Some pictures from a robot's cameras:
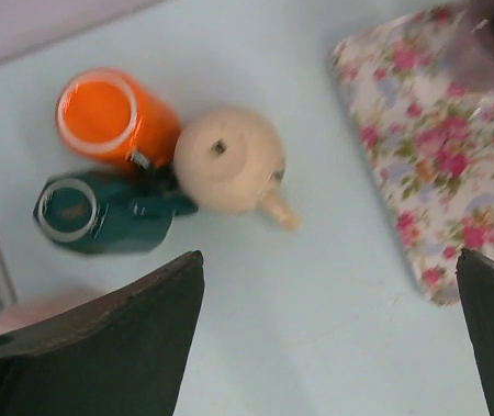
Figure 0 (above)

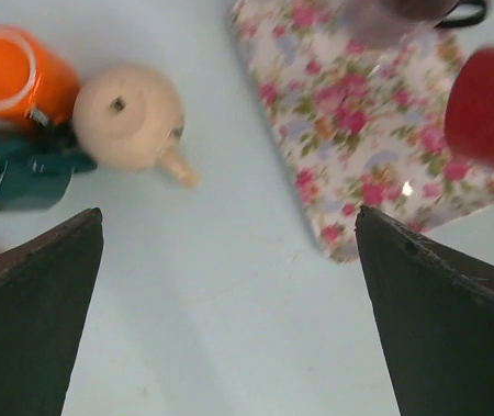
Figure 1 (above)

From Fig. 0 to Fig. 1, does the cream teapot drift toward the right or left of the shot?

left

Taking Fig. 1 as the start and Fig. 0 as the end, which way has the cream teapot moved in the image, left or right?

right

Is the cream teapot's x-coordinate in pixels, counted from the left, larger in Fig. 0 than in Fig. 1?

yes

